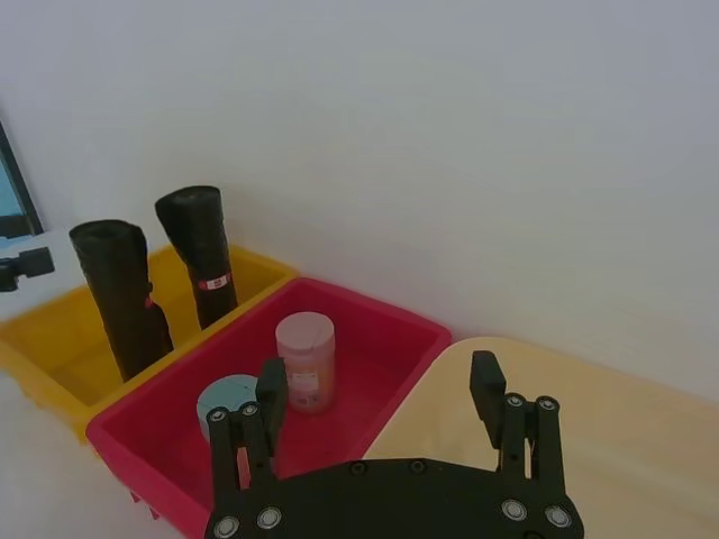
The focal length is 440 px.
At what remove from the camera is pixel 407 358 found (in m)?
0.416

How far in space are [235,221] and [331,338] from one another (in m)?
0.222

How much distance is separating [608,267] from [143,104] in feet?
1.673

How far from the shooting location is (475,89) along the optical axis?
30.6 centimetres

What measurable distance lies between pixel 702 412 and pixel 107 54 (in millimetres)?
660

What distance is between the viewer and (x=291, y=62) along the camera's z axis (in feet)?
1.243

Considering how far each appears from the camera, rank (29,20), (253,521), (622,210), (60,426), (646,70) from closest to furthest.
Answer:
(253,521), (646,70), (622,210), (60,426), (29,20)

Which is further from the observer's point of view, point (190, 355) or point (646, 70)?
point (190, 355)

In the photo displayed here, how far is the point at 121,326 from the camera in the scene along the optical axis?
36.3 cm

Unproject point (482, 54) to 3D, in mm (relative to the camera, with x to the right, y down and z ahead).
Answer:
(84, -144, 294)

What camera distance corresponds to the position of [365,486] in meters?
0.108

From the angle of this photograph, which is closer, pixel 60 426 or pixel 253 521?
pixel 253 521

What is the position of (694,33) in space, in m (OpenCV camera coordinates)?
(0.179, -0.126, 0.233)

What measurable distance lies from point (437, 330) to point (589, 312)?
0.121m

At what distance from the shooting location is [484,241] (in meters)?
0.353

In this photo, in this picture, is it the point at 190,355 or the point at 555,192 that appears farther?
the point at 190,355

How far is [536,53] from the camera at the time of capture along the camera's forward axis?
0.907 feet

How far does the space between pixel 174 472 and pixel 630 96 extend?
41.4 centimetres

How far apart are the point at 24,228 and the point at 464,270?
2.957ft

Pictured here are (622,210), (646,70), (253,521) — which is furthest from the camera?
(622,210)

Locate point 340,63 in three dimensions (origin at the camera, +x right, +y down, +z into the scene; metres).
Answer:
(-0.012, -0.166, 0.353)

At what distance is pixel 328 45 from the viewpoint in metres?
0.353

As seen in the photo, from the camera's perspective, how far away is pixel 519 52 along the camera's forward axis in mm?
281
